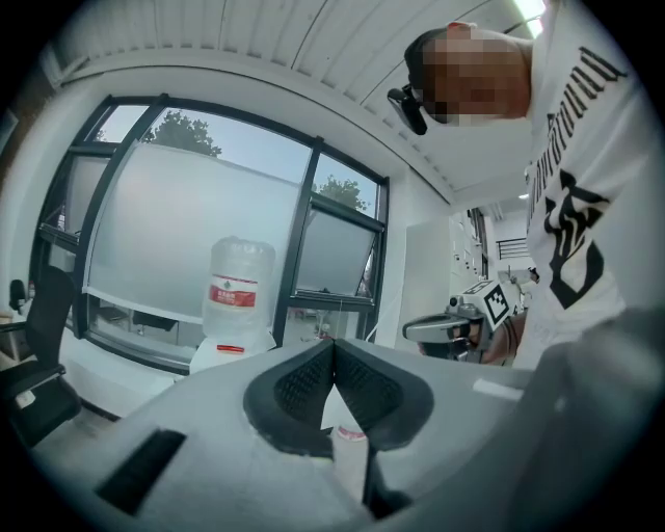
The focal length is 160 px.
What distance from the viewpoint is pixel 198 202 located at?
88.8cm

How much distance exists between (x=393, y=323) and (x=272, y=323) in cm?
101.0

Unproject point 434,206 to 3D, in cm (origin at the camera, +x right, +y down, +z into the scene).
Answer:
(138.1, -75.9, 183.3)

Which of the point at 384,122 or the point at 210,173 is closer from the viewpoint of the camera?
the point at 210,173

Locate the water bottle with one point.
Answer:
(240, 273)

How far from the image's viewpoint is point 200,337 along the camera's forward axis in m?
0.921

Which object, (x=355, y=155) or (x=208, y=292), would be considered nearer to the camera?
(x=208, y=292)

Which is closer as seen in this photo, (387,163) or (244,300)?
(244,300)

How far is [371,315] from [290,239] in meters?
1.076

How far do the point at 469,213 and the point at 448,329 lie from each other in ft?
8.905

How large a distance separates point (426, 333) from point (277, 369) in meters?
0.245

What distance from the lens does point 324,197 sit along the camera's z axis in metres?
1.297

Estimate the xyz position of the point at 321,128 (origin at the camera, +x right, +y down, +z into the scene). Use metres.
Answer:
(-0.103, -1.283, 1.228)

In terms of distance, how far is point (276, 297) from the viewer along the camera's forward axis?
1094 millimetres

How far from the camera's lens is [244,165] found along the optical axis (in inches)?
41.51

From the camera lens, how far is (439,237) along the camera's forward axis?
1.115m

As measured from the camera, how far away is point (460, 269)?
1068 millimetres

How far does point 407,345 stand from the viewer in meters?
1.146
